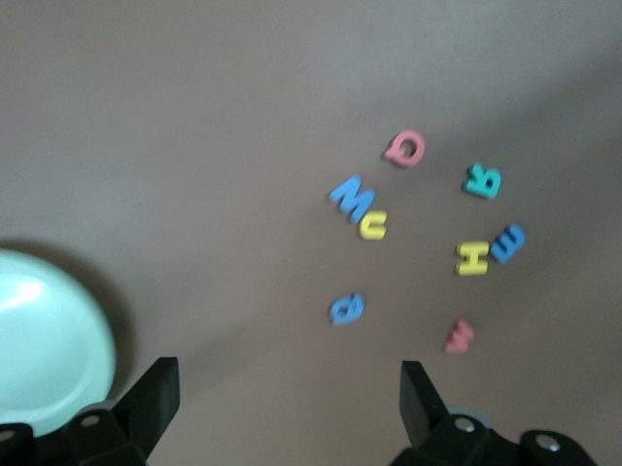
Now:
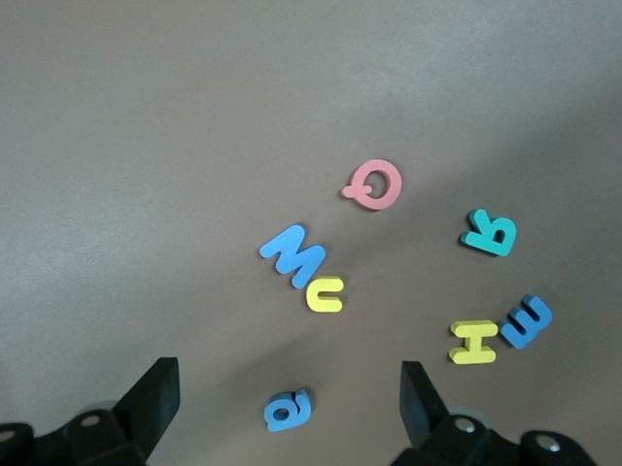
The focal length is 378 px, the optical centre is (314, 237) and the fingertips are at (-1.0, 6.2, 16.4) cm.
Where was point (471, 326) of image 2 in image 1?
[471, 246]
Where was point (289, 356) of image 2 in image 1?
[348, 269]
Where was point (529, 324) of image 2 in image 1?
[509, 245]
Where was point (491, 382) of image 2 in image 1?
[484, 288]
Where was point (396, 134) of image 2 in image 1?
[420, 113]
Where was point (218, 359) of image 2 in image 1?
[298, 272]
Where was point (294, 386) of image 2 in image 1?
[351, 292]
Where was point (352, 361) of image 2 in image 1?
[391, 273]
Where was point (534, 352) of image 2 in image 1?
[513, 265]
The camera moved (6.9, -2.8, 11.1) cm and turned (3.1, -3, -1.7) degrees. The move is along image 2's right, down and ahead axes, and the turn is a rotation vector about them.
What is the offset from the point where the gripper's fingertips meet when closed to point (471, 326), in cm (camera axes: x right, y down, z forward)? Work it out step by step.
Match in image 1: (471, 246)
Lens distortion: small
Corrected for the turn = (471, 246) rotated by (-3.1, 3, 1.7) degrees = (495, 272)
Parallax in y = 272 - 326 = -54 px
Pixels from centre = 272 - 237 = 35 px
Depth = (focal length · move down - pixels from centre · move ahead) / parallax = (378 · (-2.8) - 35 · 11.1) / (-54) = (-1058.4 - 388.5) / (-54) = -1446.9 / (-54) = 26.8 cm
Right of the camera = (x - centre x) · depth / focal length = (471 - 314) · 26.8 / 378 = 11.1 cm
Down from the camera = (y - centre y) · depth / focal length = (326 - 237) · 26.8 / 378 = 6.3 cm
From the fingertips = (right, down, depth) - fingertips = (11.1, 6.3, 26.8) - (-1.0, 6.2, 16.4) = (12.1, 0.1, 10.4) cm
If I closed now, would that point be between the fingertips? no
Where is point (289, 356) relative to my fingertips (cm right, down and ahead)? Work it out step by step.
Match in image 1: (348, 269)
Lens distortion: small
Corrected for the turn = (348, 269) rotated by (-3.1, 3, 1.7) degrees = (367, 291)
Parallax in x = 367 - 289 = 78 px
Pixels from centre = 367 - 314 = 53 px
Depth = (focal length · move right - pixels from centre · move ahead) / parallax = (378 · 6.9 - 53 · 11.1) / 78 = (2608.2 - 588.3) / 78 = 2019.9 / 78 = 25.9 cm
Right of the camera = (x - centre x) · depth / focal length = (289 - 314) · 25.9 / 378 = -1.7 cm
Down from the camera = (y - centre y) · depth / focal length = (356 - 237) · 25.9 / 378 = 8.2 cm
From the fingertips = (right, down, depth) - fingertips = (-1.7, 8.2, 25.9) - (-1.0, 6.2, 16.4) = (-0.7, 2.0, 9.5) cm
If I closed now, would that point be between the fingertips? no
